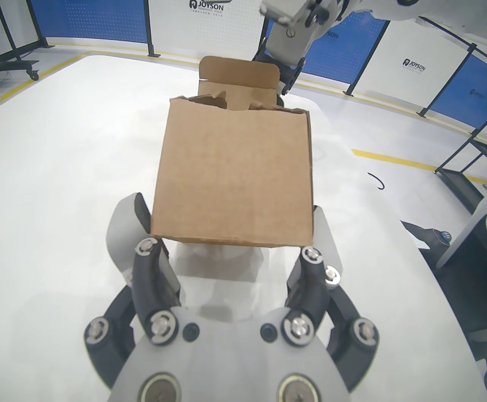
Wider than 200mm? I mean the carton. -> nope
